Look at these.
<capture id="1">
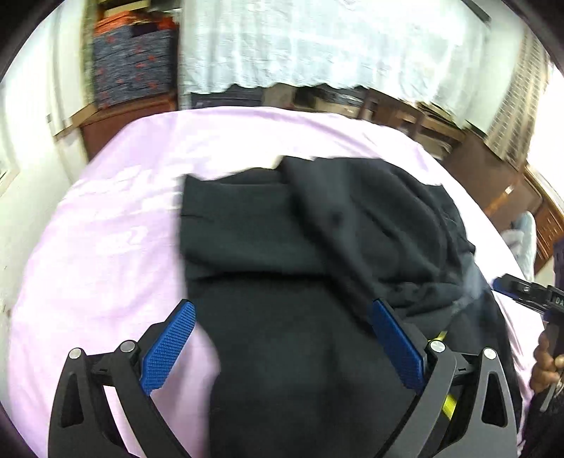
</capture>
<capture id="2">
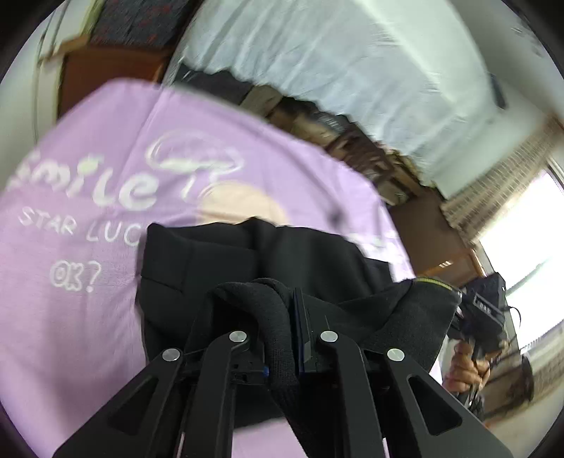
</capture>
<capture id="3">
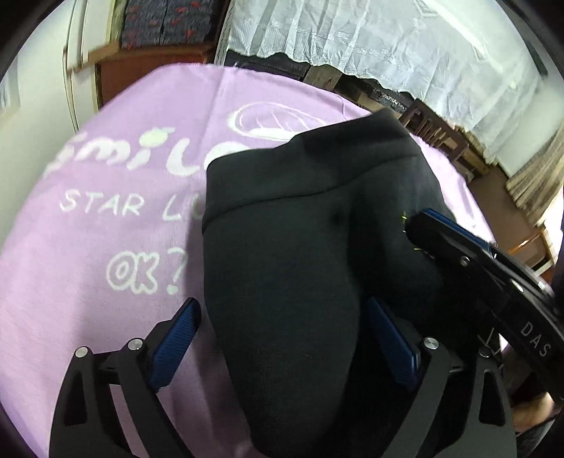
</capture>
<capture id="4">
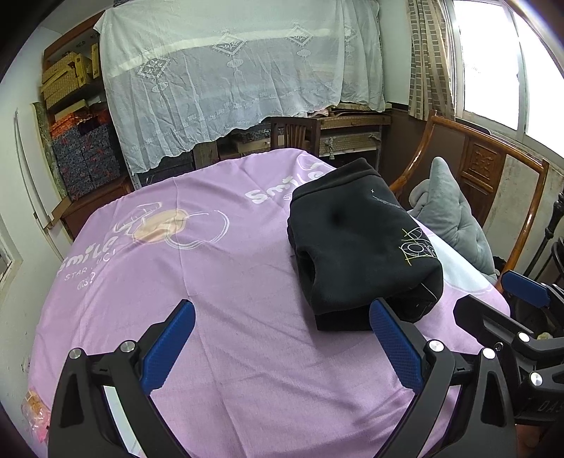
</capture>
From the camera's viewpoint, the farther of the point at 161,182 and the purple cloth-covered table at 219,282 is the point at 161,182.
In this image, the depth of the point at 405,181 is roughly 72.1 cm.
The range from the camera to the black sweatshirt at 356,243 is 23.6 cm.
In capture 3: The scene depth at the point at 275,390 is 7.5 cm.
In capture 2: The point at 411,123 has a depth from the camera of 102.7 cm.
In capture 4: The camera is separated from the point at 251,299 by 28.9 cm.
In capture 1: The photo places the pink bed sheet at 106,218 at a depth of 19.3 cm.
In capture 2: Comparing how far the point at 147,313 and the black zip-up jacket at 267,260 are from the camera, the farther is the black zip-up jacket at 267,260.
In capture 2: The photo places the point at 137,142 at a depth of 24.9 cm.
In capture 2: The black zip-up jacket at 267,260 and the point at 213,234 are 6.5 cm apart.
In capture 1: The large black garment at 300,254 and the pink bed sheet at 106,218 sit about 22.7 cm from each other.
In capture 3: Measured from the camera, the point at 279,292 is 9.9 cm away.
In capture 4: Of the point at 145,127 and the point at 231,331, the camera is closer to the point at 231,331.
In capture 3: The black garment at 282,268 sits 10.5 cm from the camera.
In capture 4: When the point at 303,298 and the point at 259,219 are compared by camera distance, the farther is the point at 259,219.
